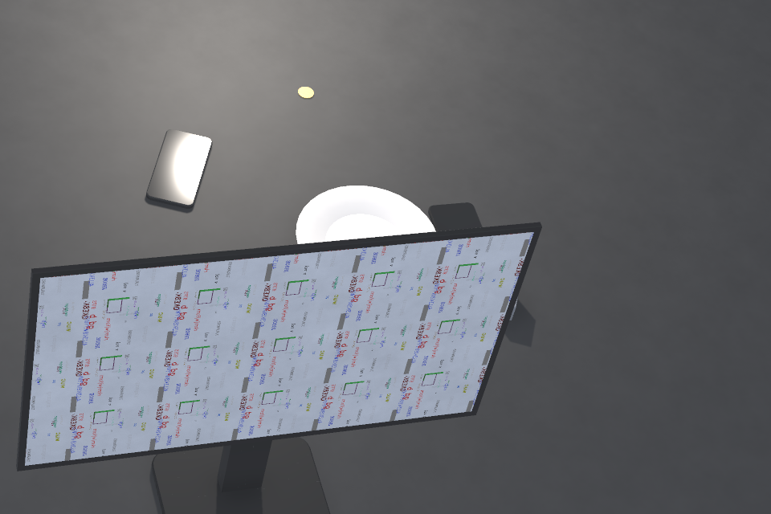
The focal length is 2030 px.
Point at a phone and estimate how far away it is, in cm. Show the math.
Position in the image: (179, 169)
Opposite edges: (157, 162), (202, 175)
Size in the image = sqrt((202 - 157)^2 + (175 - 162)^2) = 47 px
Actual size: about 7.2 cm
Distance = focal length * actual size / size in the image = 2030 * 7.2 / 47 = 311.0 cm
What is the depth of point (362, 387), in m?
2.59
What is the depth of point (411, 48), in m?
3.37
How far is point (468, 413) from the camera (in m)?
2.70
